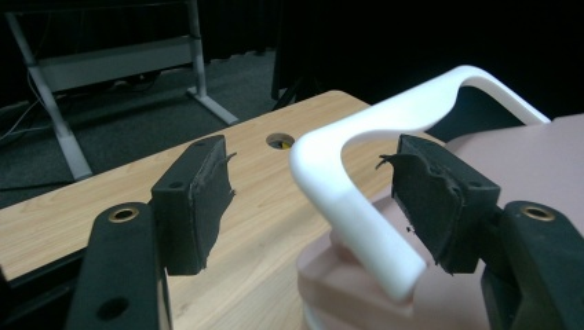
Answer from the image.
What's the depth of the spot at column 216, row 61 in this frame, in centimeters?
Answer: 242.4 centimeters
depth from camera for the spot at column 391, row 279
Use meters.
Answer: 0.103 meters
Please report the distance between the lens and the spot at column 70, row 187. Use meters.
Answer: 0.391 meters
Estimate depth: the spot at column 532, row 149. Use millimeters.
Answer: 175 millimeters
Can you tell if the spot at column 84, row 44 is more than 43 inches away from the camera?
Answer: yes
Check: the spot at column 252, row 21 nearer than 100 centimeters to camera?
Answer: no
